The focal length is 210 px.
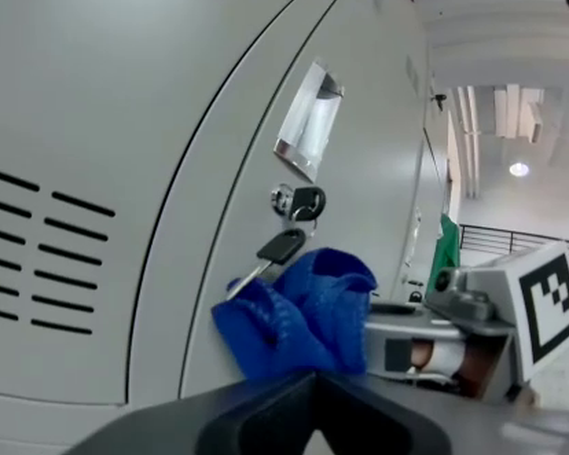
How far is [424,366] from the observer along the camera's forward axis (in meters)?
0.083

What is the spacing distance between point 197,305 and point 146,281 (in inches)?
1.20

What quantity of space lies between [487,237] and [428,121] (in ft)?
19.777

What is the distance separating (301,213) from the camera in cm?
12.1

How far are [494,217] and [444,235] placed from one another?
17.043 feet

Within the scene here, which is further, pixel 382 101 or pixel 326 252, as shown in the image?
pixel 382 101

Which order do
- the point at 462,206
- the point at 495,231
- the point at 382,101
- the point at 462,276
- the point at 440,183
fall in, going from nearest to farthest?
the point at 462,276 < the point at 382,101 < the point at 440,183 < the point at 495,231 < the point at 462,206

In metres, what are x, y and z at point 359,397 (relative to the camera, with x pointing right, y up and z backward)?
(0.027, -0.062, -0.057)

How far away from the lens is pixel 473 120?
2.942 m

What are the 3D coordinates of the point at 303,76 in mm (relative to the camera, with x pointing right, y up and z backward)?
(11, 117, -147)

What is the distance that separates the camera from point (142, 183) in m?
0.089

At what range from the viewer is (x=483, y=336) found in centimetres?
7.0

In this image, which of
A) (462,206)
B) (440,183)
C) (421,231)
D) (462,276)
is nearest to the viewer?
(462,276)

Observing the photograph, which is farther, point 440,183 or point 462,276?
point 440,183

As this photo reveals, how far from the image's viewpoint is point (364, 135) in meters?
0.210

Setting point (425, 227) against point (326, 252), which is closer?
point (326, 252)

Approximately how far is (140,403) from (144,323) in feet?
0.166

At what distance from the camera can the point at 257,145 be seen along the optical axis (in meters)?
0.128

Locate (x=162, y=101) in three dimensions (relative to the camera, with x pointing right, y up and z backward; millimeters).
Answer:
(-60, 64, -92)

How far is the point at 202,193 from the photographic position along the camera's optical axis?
0.108 m

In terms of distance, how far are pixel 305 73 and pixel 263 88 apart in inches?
1.84

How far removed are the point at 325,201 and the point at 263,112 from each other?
7.0 cm

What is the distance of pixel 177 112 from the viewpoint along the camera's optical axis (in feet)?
0.318
